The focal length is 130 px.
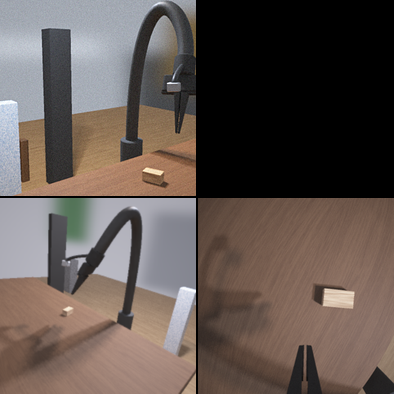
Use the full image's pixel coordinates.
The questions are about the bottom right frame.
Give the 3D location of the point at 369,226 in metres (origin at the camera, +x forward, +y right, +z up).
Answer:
(0.247, 0.167, 0.162)

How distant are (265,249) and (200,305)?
225 mm

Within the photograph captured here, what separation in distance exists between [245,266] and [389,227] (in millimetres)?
356

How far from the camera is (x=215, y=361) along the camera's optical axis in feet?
0.926

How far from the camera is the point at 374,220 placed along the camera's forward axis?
0.246 m

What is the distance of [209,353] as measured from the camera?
28.5 cm

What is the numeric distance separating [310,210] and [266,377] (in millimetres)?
395

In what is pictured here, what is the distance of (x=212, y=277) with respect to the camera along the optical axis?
287 mm

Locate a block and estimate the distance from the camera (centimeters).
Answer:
[338, 298], 22.4 centimeters

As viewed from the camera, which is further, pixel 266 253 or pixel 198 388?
pixel 198 388

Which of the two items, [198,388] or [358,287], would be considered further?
[198,388]

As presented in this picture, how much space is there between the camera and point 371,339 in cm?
24.1

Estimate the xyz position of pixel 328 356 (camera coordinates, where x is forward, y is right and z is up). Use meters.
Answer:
(0.251, 0.065, -0.125)

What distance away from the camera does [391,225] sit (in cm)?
24.0

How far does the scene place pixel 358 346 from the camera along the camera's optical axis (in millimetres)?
244

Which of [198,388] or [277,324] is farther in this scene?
[198,388]

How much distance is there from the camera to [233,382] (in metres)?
0.276

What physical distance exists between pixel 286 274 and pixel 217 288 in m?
0.172
